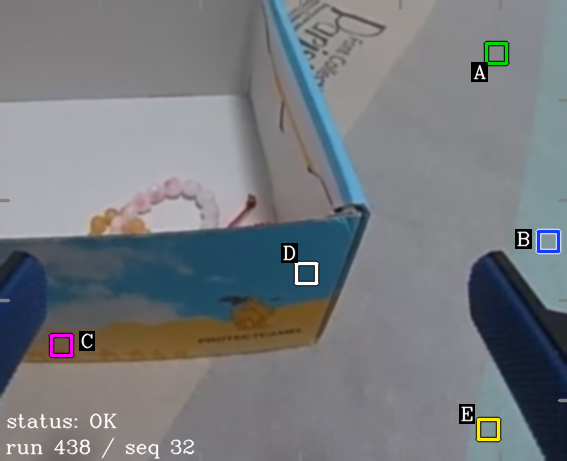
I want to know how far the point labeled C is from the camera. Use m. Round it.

0.25

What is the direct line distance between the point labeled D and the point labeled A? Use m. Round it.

0.44

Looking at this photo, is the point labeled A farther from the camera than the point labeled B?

yes

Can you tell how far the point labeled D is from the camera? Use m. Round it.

0.23

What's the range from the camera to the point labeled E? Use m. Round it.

0.26

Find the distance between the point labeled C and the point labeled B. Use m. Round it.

0.33

